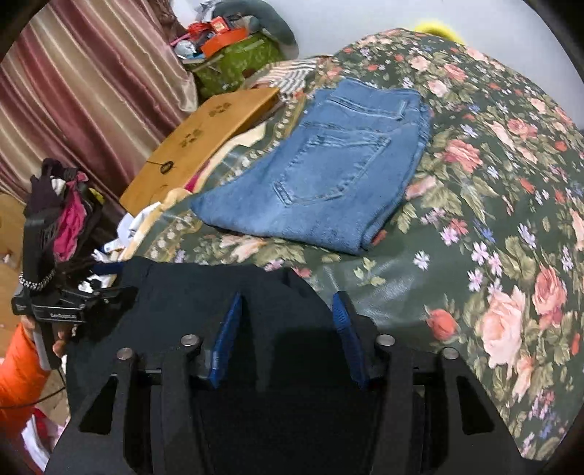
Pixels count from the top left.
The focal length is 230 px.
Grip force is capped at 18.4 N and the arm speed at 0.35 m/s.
Input: Measure how much further back the point at (x=237, y=62) is relative to the point at (x=204, y=146).
Output: 48.0 cm
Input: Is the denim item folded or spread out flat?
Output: Folded
Input: Please determine how far apart the point at (x=237, y=62) and pixel (x=193, y=379) are.
Output: 141.9 cm
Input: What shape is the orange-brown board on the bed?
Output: It is a flat, long rectangle.
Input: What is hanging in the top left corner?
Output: A curtain
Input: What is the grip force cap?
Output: The grip force is capped at 18.4 N.
Input: What's the distance to pixel (x=185, y=366) from the camera position?
Output: 6.2 cm
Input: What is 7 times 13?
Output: 91
